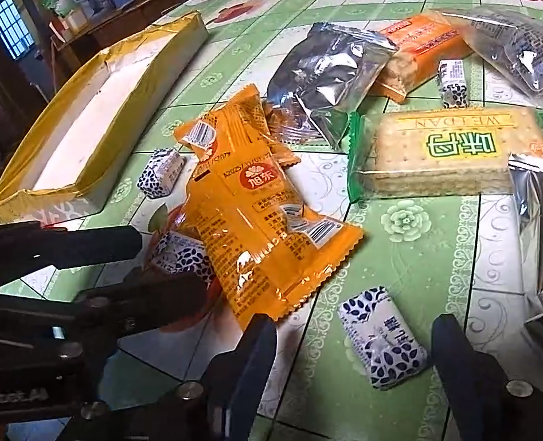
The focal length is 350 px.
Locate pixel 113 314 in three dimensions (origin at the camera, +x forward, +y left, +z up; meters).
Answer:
(0.104, 0.053, -0.029)

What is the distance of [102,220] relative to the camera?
235mm

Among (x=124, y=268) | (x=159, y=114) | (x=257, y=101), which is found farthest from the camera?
(x=159, y=114)

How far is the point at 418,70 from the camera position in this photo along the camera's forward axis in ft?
0.635

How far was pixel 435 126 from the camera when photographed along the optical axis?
0.493ft

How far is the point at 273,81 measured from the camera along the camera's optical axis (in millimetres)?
209

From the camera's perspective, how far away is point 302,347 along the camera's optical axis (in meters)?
0.130

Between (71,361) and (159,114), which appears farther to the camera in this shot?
(159,114)

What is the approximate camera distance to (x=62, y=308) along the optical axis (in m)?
0.095

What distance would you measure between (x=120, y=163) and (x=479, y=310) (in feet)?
0.857

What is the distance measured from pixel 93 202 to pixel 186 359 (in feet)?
0.486

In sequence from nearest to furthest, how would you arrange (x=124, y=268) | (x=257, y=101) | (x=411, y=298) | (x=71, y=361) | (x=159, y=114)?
(x=71, y=361), (x=411, y=298), (x=124, y=268), (x=257, y=101), (x=159, y=114)

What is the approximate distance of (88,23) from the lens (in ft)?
5.101

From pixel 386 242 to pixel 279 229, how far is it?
0.150ft

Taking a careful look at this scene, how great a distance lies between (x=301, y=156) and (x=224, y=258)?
7.9cm

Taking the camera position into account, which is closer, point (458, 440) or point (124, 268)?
point (458, 440)

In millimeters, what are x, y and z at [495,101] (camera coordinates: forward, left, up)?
(172, -130, 75)

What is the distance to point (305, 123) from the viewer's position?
0.191 meters

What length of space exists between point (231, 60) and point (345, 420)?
0.321m

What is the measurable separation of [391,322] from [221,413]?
6.5cm

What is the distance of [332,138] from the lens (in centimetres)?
18.8

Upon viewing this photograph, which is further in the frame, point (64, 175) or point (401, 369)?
point (64, 175)

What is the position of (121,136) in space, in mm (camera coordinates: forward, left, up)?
(265, 125, 67)
